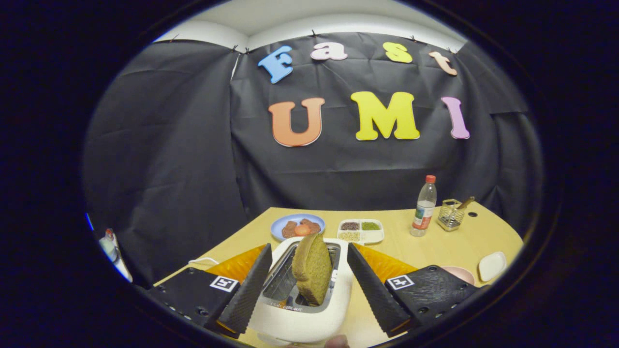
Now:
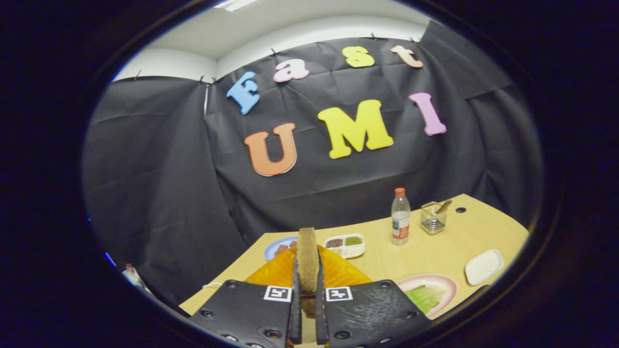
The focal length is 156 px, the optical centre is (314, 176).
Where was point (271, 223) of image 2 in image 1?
[279, 196]
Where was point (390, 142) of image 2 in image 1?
[417, 135]
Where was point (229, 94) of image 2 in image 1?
[261, 63]
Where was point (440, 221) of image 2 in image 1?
[456, 220]
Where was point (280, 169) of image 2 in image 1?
[301, 141]
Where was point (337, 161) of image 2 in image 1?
[362, 143]
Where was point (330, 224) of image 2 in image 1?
[343, 207]
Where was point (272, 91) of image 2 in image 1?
[307, 66]
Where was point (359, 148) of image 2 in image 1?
[386, 134]
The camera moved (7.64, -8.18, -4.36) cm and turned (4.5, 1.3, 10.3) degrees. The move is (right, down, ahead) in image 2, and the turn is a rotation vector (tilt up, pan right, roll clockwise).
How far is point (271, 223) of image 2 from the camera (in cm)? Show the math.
In image 1: (279, 196)
Lens distortion: too large to triangulate
Depth ≈ 90.4 cm
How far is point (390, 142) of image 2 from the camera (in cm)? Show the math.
In image 1: (417, 135)
Lens distortion: too large to triangulate
Depth ≈ 75.9 cm
